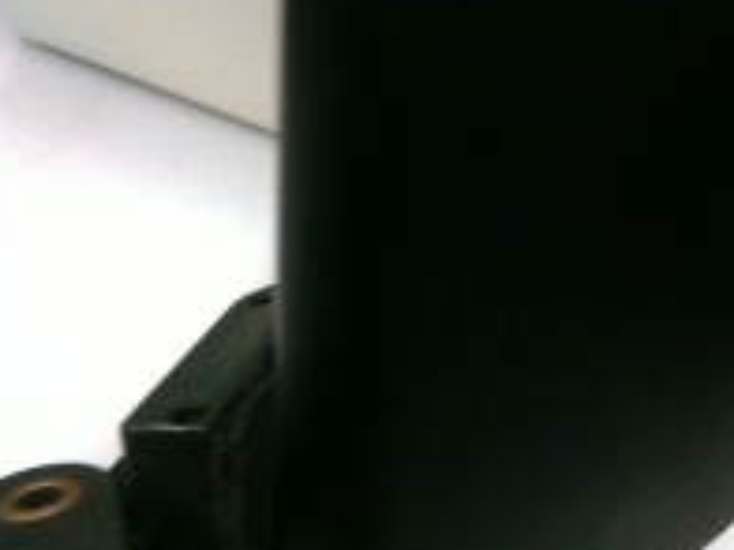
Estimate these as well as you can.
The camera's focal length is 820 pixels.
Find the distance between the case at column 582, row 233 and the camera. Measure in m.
It's roughly 0.068 metres from the lens.

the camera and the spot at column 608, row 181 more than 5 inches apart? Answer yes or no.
No.

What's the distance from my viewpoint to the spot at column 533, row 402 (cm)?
About 7.7 centimetres.

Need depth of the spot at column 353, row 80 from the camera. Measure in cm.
Roughly 5.3 centimetres from the viewpoint.

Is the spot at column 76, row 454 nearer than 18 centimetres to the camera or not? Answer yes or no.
No.

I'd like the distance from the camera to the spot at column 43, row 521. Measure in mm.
Close to 66 millimetres.

